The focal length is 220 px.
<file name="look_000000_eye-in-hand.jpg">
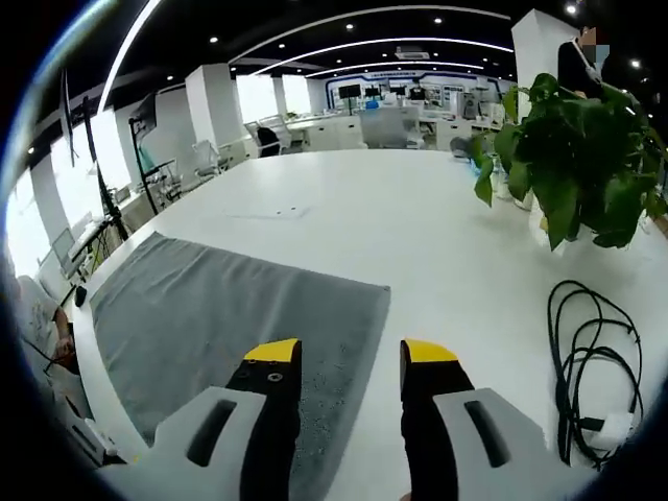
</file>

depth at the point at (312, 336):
21.9 centimeters
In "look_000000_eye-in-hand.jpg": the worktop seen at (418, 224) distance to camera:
36.6 centimeters
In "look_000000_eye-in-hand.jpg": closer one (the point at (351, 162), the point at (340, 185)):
the point at (340, 185)
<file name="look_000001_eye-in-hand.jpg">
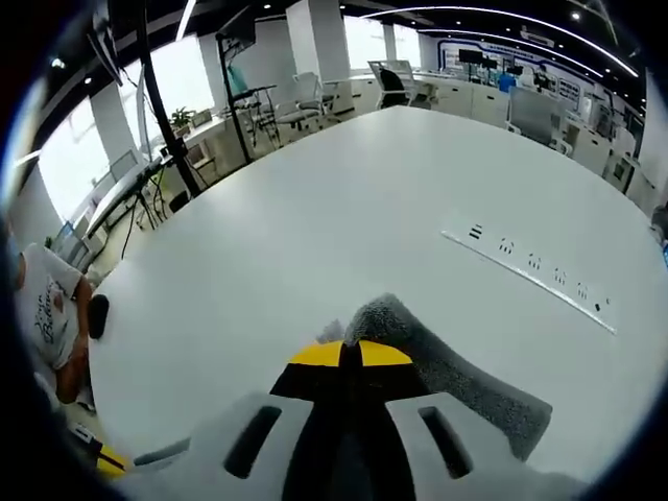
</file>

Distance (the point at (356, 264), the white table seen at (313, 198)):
14.1 centimeters
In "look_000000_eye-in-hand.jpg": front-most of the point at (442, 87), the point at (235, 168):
the point at (235, 168)
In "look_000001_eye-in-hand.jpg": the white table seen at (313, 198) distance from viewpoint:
31.7 centimeters
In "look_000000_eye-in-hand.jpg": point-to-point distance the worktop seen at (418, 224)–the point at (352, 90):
586.4 centimeters
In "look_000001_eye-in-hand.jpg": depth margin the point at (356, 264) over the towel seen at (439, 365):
9.1 centimeters
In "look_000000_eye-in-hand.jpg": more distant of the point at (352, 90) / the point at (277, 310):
the point at (352, 90)
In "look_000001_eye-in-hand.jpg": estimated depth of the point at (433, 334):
15.8 centimeters
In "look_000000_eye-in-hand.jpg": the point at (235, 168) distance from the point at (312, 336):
109.2 centimeters
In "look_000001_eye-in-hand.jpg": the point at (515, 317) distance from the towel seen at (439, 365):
9.2 centimeters
